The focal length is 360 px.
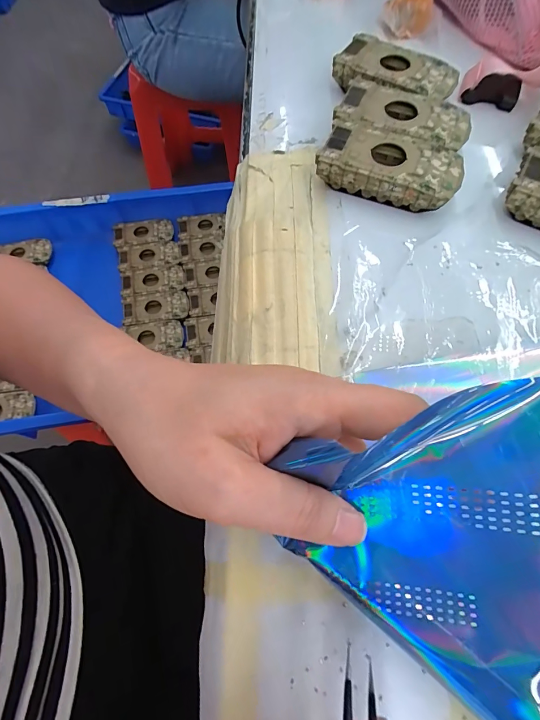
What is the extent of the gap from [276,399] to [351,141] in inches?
8.75

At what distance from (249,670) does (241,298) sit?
191mm

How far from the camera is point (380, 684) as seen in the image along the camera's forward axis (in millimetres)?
155

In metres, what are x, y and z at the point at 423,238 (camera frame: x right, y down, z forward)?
(0.107, -0.085, 0.255)

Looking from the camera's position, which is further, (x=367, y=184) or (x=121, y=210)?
(x=121, y=210)

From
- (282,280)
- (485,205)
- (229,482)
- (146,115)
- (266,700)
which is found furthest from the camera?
(146,115)

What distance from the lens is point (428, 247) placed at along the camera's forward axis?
0.250 meters

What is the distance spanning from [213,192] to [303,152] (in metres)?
0.347

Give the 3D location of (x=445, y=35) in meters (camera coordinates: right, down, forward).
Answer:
(0.175, -0.323, 0.362)

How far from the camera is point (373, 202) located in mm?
267

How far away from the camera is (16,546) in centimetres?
24.2

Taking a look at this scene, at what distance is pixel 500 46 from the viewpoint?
1.102 ft

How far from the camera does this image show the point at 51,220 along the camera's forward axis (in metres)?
0.602

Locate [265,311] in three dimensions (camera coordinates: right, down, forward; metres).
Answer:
(-0.003, -0.030, 0.225)

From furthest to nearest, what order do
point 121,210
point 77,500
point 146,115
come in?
1. point 146,115
2. point 121,210
3. point 77,500

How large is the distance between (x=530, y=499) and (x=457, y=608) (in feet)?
0.154

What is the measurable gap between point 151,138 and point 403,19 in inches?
47.23

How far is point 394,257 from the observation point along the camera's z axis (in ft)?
0.807

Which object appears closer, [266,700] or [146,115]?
[266,700]

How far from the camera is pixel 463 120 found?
273 millimetres

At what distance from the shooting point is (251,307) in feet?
0.748

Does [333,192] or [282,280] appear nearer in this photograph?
[282,280]

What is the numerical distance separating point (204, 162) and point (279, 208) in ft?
4.277
